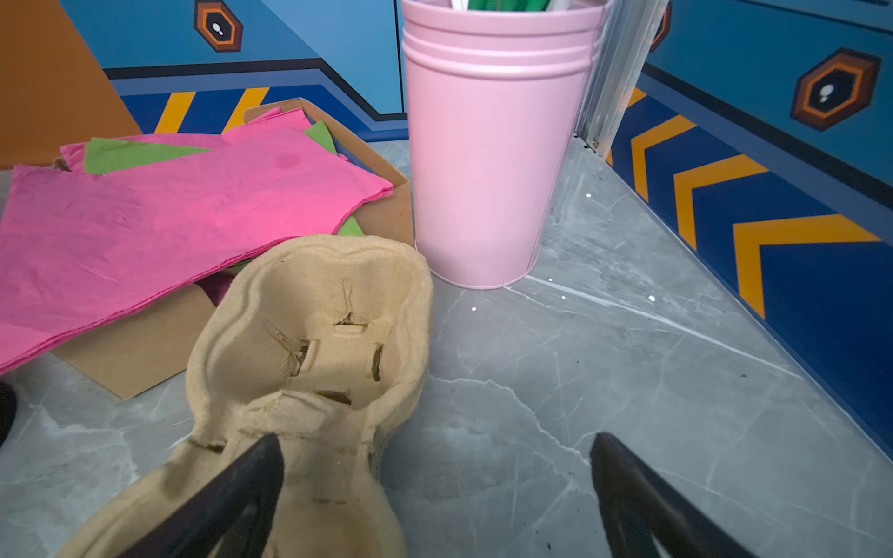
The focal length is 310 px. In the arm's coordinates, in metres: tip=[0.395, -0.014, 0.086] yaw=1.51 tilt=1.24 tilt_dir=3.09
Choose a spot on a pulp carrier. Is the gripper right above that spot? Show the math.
Pulp carrier: pixel (314, 338)
Spot straight below the gripper: (434, 501)
Offset right in the picture ≈ -0.072 m
Offset up in the picture ≈ 0.073 m
Picture right, in the arm's axes = (cos(yaw), sin(yaw)) = (cos(1.51), sin(1.51)) = (0.061, 0.998)
Picture up, in the arm's axes = (-sin(yaw), cos(yaw)) = (-0.998, 0.061)
Move = offset right · picture right + offset up · picture up = -0.072 · (0.061, 0.998) + 0.073 · (-0.998, 0.061) = (-0.077, -0.067) m
New position = tip + move = (0.395, -0.014) + (-0.077, -0.067) = (0.318, -0.081) m
Distance to move = √((-0.077)² + (-0.067)²) = 0.102 m
Lined up (within 0.02 m)? 0.102 ≥ 0.02, so no
